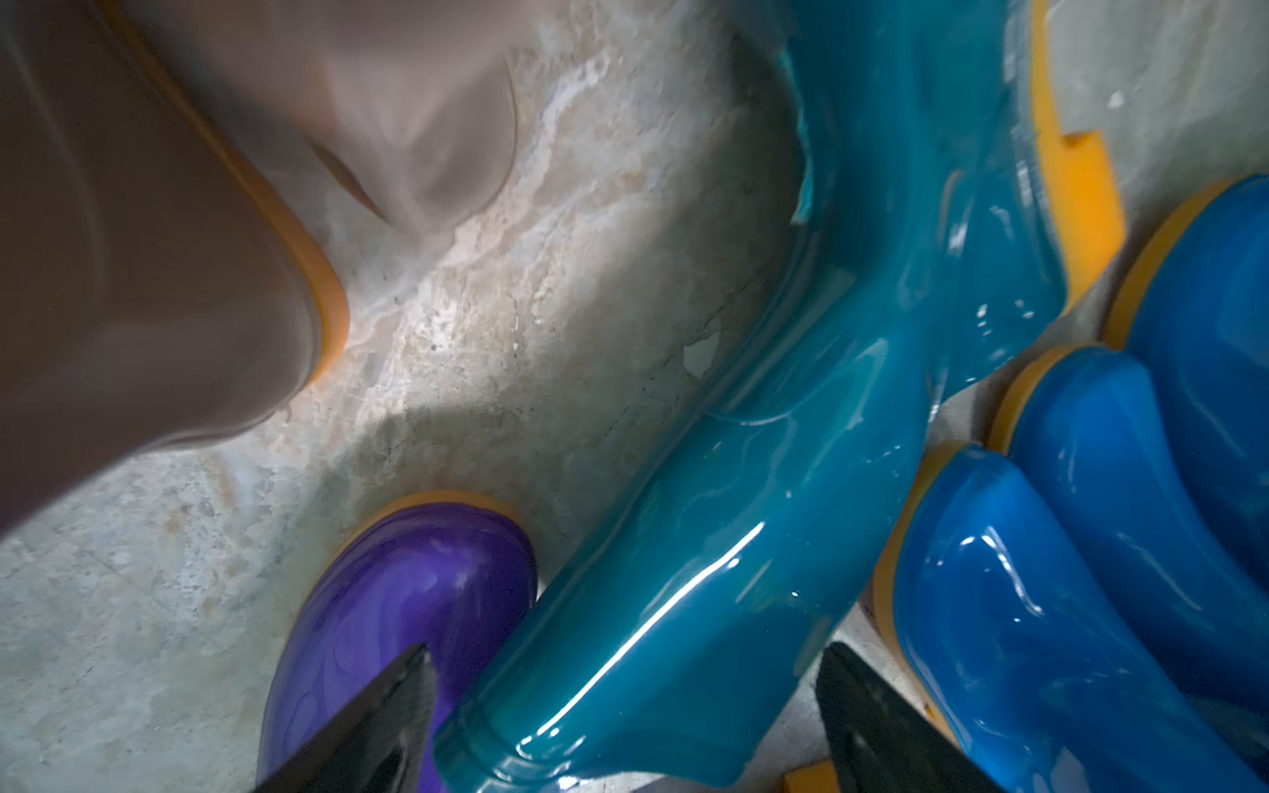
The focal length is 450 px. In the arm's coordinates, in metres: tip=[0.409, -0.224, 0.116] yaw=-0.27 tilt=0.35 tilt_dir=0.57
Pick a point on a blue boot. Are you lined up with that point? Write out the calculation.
Blue boot: at (1055, 700)
Spot straight below the gripper: (594, 553)
Error right in the picture ~ 0.215 m
Error up in the picture ~ -0.100 m
Picture right, in the arm's axes = (cos(yaw), sin(yaw)) = (cos(-0.27), sin(-0.27)) = (0.964, -0.267)
Picture up, in the arm's axes = (-sin(yaw), cos(yaw)) = (0.267, 0.964)
Move = error right * picture right + error up * picture up = 0.215 * (0.964, -0.267) + (-0.100) * (0.267, 0.964) = (0.181, -0.154) m
Target = tip + move = (0.409, -0.224) + (0.181, -0.154) = (0.590, -0.378) m
Distance to move = sqrt(0.181**2 + (-0.154)**2) = 0.238 m
Lined up (within 0.02 m)? 0.238 >= 0.02, so no
